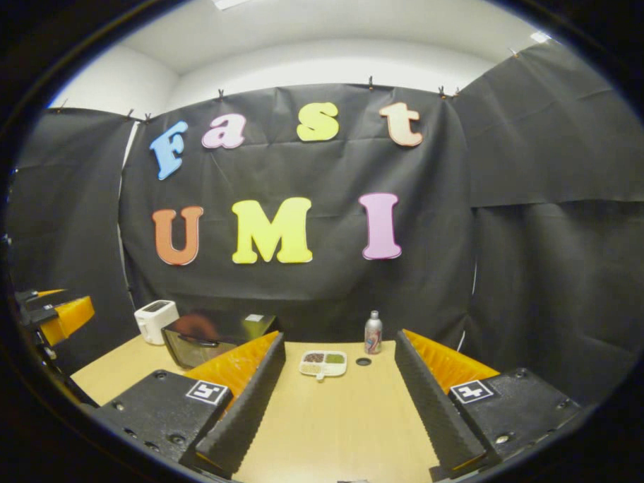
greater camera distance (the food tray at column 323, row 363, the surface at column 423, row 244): surface at column 423, row 244
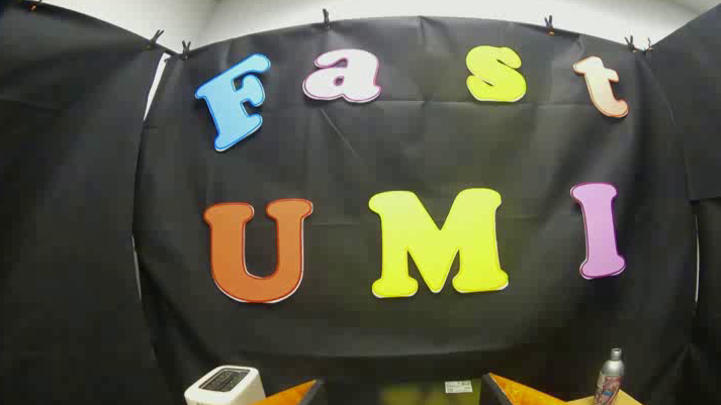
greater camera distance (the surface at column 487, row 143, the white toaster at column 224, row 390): surface at column 487, row 143
